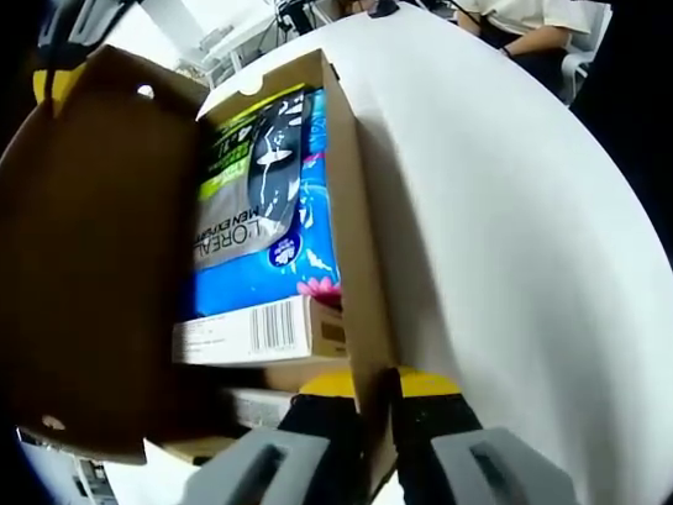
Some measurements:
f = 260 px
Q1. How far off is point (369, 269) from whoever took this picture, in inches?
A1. 5.6 in

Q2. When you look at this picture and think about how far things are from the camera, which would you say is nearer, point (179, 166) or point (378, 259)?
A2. Point (378, 259)

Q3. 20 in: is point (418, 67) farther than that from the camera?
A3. No

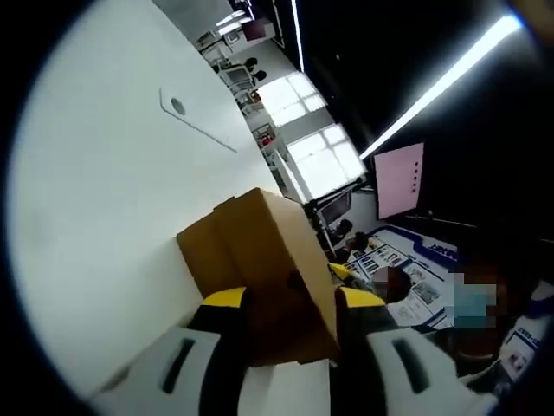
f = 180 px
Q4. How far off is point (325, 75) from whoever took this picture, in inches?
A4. 147.7 in

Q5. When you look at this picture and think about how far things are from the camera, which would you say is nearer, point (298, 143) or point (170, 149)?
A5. Point (170, 149)

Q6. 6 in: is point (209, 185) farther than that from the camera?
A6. Yes

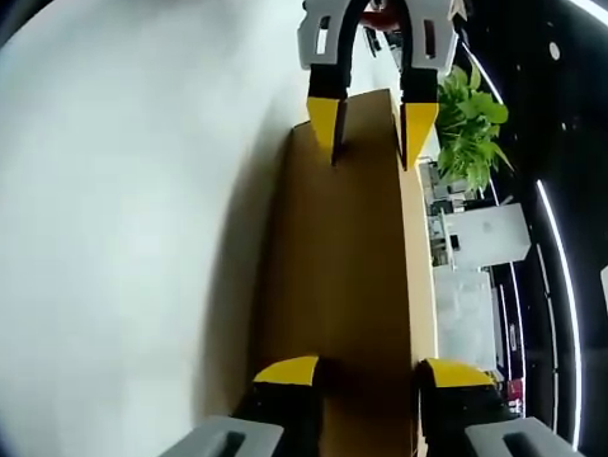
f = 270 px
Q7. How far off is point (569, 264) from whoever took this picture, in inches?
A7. 93.8 in

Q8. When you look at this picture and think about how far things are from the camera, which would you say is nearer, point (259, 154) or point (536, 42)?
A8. Point (259, 154)

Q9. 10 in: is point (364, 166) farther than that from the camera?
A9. No

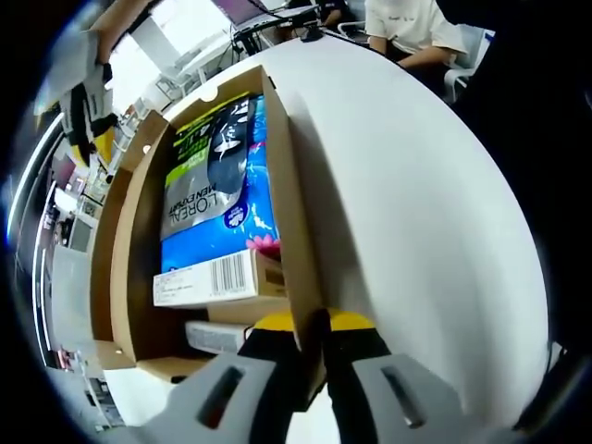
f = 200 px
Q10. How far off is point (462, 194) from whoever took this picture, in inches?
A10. 5.6 in

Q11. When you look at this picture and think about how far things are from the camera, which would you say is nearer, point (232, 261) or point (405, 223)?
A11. Point (232, 261)

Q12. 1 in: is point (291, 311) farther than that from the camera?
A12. Yes

